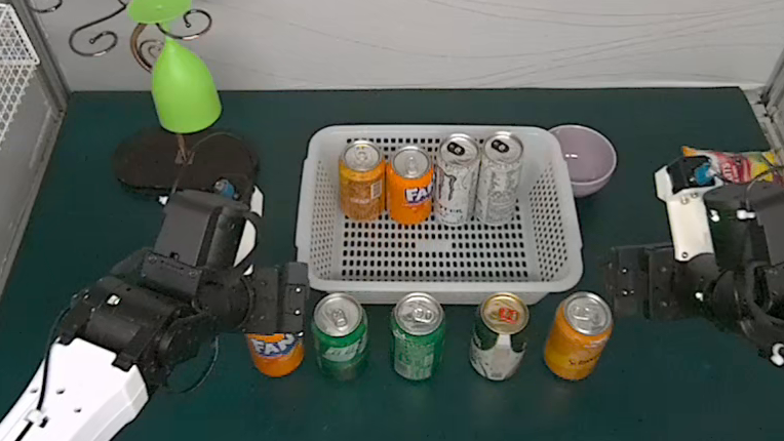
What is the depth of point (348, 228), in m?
1.072
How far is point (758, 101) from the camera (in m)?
1.283
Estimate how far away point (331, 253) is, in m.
1.022
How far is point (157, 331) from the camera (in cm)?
52.3
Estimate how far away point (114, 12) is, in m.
0.888
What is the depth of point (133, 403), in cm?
51.7
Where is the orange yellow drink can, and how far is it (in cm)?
(581, 325), 86.5 cm
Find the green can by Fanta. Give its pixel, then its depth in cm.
(419, 317), 86.3 cm
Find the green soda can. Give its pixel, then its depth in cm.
(340, 319), 85.7 cm
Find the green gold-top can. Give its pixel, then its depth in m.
(498, 349), 0.863 m
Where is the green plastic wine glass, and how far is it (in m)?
(186, 93), 0.938 m
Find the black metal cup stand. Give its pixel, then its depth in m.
(218, 163), 1.133 m
